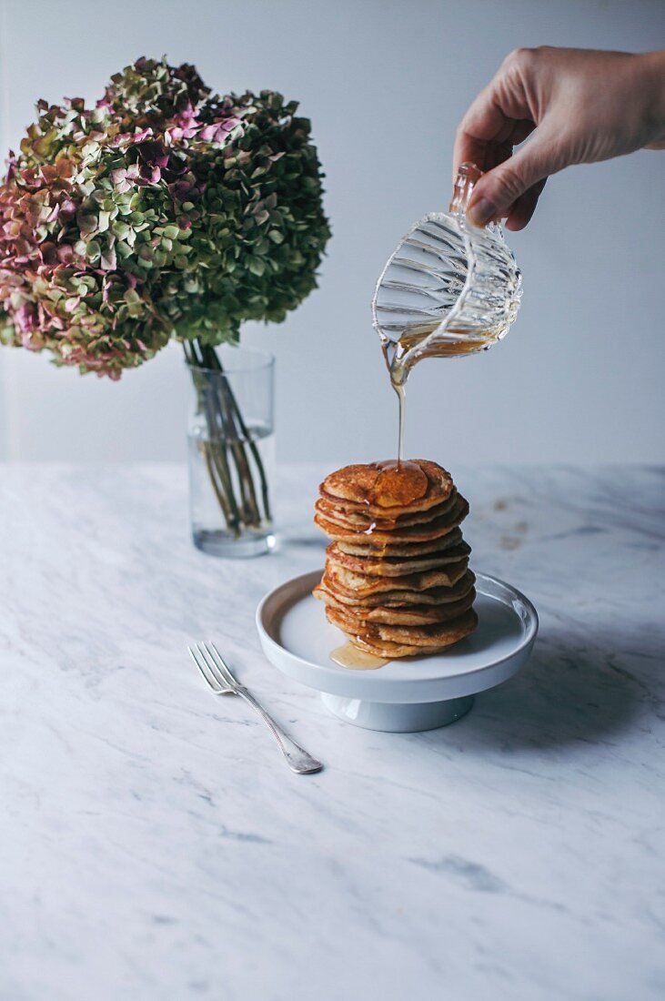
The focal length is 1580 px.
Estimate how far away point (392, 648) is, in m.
1.130
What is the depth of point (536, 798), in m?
1.067
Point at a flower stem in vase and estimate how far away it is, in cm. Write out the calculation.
Location: (228, 446)
Endpoints: (196, 339), (252, 528)
Apparent span = √((252 - 196)² + (528 - 339)²) = 197 px
Actual span ≈ 17.7 cm
Depth = focal length × actual span / apparent span = 1580 × 17.7 / 197 = 142.0 cm
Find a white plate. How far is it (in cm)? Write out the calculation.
Location: (400, 678)
Endpoints: (264, 652), (526, 660)
Apparent span = √((526 - 264)² + (660 - 652)²) = 262 px
Actual span ≈ 18.8 cm
Depth = focal length × actual span / apparent span = 1580 × 18.8 / 262 = 113.4 cm
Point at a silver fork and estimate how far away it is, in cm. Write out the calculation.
Location: (233, 687)
Endpoints: (193, 646), (312, 771)
Apparent span = √((312 - 193)² + (771 - 646)²) = 173 px
Actual span ≈ 13.1 cm
Depth = focal length × actual span / apparent span = 1580 × 13.1 / 173 = 119.6 cm
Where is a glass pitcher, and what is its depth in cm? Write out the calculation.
Location: (446, 288)
Endpoints: (396, 386), (480, 171)
Apparent span = √((480 - 396)² + (386 - 171)²) = 231 px
Actual span ≈ 17.3 cm
Depth = focal length × actual span / apparent span = 1580 × 17.3 / 231 = 118.3 cm
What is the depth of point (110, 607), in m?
1.338
